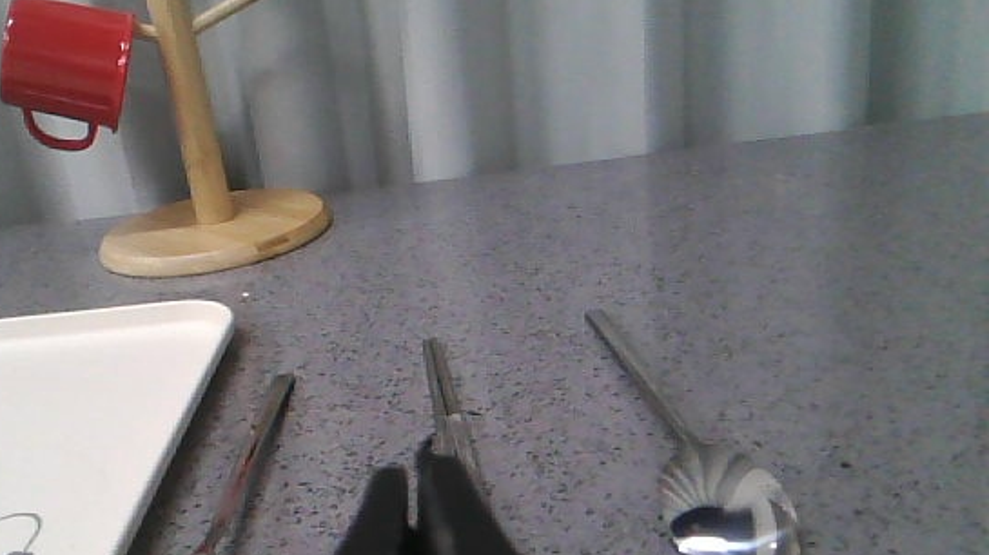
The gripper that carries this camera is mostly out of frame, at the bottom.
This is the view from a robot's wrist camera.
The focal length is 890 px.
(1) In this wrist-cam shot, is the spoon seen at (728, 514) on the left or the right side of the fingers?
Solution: right
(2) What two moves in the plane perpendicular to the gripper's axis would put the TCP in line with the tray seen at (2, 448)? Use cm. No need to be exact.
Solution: 16 cm left and 12 cm down
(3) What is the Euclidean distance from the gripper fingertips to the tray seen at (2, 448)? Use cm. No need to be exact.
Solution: 29 cm
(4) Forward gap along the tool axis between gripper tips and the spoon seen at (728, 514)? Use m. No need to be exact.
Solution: 0.12 m
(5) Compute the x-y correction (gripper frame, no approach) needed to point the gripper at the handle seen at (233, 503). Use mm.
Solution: 61 mm left and 104 mm down
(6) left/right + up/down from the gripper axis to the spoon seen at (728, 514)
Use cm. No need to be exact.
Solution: 9 cm right and 8 cm down
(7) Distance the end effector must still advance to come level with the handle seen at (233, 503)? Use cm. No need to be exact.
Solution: 16 cm
